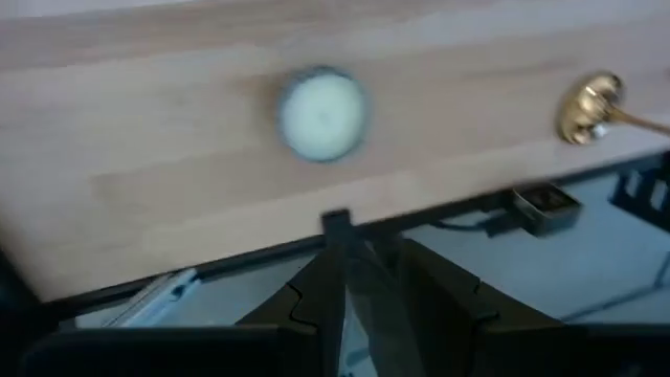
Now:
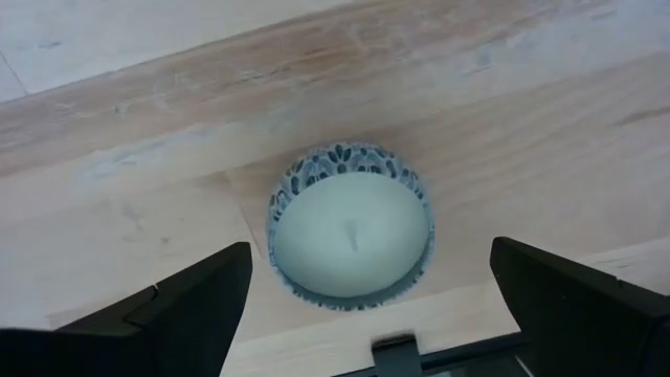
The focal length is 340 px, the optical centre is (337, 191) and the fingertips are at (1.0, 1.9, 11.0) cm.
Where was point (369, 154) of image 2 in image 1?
[338, 68]
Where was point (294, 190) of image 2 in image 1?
[299, 82]
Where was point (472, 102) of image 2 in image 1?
[390, 53]
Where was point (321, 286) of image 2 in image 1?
[304, 149]
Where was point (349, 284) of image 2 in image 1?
[318, 150]
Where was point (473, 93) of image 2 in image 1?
[391, 49]
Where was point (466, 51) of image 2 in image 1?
[387, 24]
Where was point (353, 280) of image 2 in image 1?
[321, 147]
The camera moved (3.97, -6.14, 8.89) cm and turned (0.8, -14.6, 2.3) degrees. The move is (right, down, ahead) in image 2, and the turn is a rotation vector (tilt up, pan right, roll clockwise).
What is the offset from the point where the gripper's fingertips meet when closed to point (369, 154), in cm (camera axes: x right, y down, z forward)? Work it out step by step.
Same point in image 1: (338, 68)
Lens distortion: small
Corrected for the turn = (338, 68) rotated by (-0.8, 14.6, -2.3) degrees = (421, 68)
Shift in y = 68 − 154 = -86 px
Pixels from centre = 68 − 191 = -123 px
Depth = (focal length × move down − pixels from centre × move ahead) ÷ shift = (340 × (-6.14) − (-123) × 8.89) ÷ (-86) = (-2087.6 − (-1093.47)) ÷ (-86) = -994.13 ÷ (-86) = 11.6 cm
Right of the camera = (x − centre x) × depth ÷ focal length = (369 − 337) × 11.6 ÷ 340 = 1.1 cm
Down from the camera = (y − centre y) × depth ÷ focal length = (154 − 191) × 11.6 ÷ 340 = -1.3 cm
Offset = (right, down, depth) − fingertips = (1.1, -1.3, 11.6) − (1.0, 1.9, 11.0) = (0.1, -3.2, 0.6) cm
Is that point where the fingertips would close? no
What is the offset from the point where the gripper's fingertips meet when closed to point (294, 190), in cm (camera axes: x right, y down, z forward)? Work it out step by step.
Same point in image 1: (299, 82)
Lens distortion: small
Corrected for the turn = (299, 82) rotated by (-0.8, 14.6, -2.3) degrees = (382, 87)
Shift in y = 87 − 190 = -103 px
Pixels from centre = 87 − 191 = -104 px
Depth = (focal length × move down − pixels from centre × move ahead) ÷ shift = (340 × (-6.14) − (-104) × 8.89) ÷ (-103) = (-2087.6 − (-924.56)) ÷ (-103) = -1163.04 ÷ (-103) = 11.3 cm
Right of the camera = (x − centre x) × depth ÷ focal length = (294 − 337) × 11.3 ÷ 340 = -1.4 cm
Down from the camera = (y − centre y) × depth ÷ focal length = (190 − 191) × 11.3 ÷ 340 = 0.0 cm
Offset = (right, down, depth) − fingertips = (-1.4, 0.0, 11.3) − (1.0, 1.9, 11.0) = (-2.4, -1.9, 0.3) cm
Is that point where the fingertips would close? maybe
